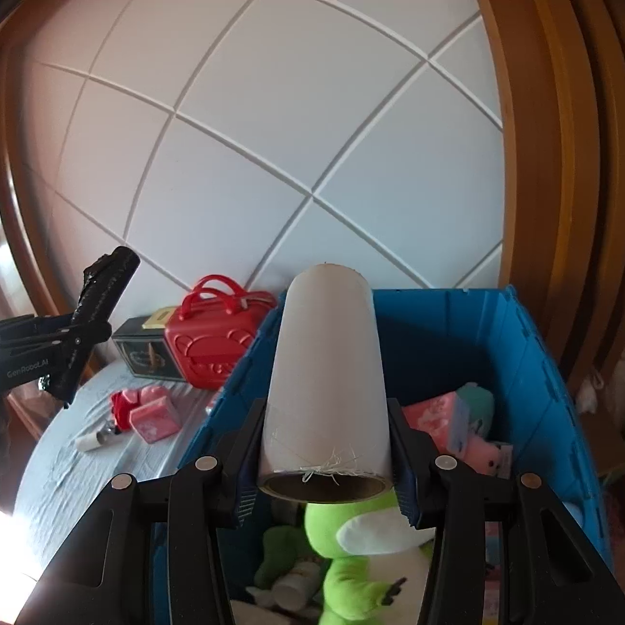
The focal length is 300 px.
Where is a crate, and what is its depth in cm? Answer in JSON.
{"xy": [440, 339], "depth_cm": 50.9}
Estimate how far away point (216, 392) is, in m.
0.773
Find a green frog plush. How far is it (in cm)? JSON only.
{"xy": [381, 558], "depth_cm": 17.2}
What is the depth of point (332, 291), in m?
0.130
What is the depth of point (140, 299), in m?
0.836
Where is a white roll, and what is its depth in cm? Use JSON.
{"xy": [325, 431], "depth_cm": 8.4}
